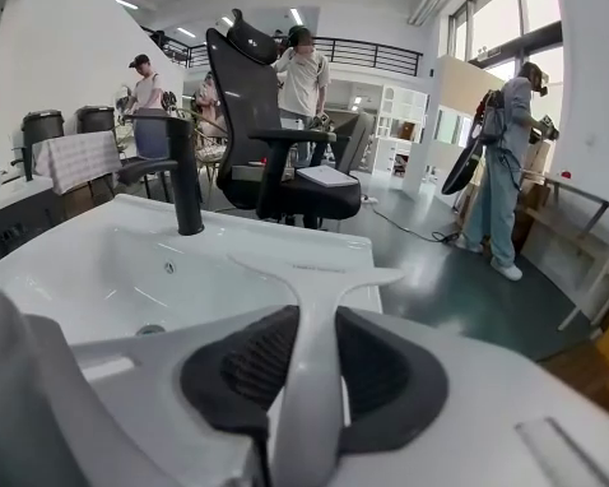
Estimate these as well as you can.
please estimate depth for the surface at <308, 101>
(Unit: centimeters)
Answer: 143.0 centimeters from the camera.
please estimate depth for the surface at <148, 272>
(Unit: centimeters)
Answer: 27.4 centimeters from the camera.
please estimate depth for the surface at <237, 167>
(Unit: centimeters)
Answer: 67.2 centimeters from the camera.
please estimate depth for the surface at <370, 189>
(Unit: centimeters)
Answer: 268.8 centimeters from the camera.
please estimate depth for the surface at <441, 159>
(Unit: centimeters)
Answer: 197.2 centimeters from the camera.
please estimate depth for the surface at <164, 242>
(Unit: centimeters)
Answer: 28.7 centimeters from the camera.
